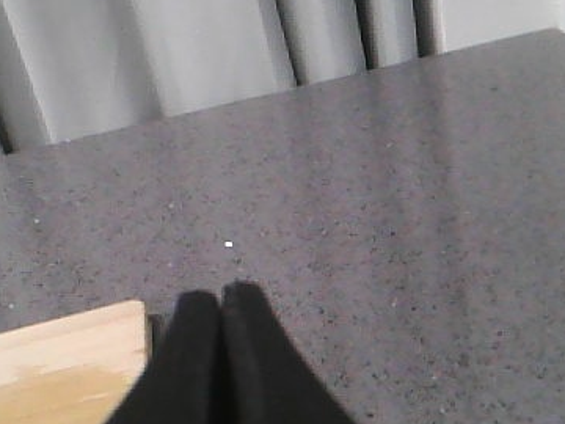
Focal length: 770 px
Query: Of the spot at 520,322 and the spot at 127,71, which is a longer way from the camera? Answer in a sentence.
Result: Comparing how far the spot at 520,322 and the spot at 127,71 are from the camera, the farther is the spot at 127,71.
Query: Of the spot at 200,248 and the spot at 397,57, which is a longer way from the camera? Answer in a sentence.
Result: Comparing how far the spot at 200,248 and the spot at 397,57 are from the camera, the farther is the spot at 397,57.
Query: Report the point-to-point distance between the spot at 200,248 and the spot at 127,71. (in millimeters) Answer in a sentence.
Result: Going straight from the spot at 200,248 to the spot at 127,71 covers 262 millimetres.
